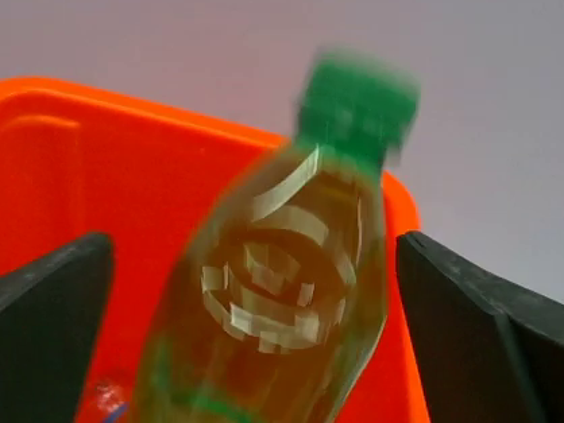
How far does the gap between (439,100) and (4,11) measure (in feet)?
1.470

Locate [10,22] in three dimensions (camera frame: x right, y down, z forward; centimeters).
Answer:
(-27.4, -19.1, 51.3)

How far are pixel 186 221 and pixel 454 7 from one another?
31.0 centimetres

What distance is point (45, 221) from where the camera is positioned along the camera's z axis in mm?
400

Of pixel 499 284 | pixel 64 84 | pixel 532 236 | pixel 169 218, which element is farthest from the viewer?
pixel 532 236

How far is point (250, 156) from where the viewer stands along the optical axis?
0.374 meters

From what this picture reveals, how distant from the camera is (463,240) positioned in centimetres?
68.6

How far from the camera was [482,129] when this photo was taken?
1.861 feet

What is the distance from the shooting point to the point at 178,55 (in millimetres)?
528

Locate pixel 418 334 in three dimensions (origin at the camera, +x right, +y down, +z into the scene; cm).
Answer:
(3.4, 3.1, 13.3)

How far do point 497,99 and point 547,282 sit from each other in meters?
0.321

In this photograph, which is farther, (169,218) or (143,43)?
(143,43)

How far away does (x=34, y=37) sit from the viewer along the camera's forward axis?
523 millimetres

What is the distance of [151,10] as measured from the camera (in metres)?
0.495

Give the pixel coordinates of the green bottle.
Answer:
(270, 311)

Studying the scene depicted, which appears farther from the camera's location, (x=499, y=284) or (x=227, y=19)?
(x=227, y=19)

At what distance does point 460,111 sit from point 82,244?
494 mm

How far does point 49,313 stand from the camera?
0.372 ft
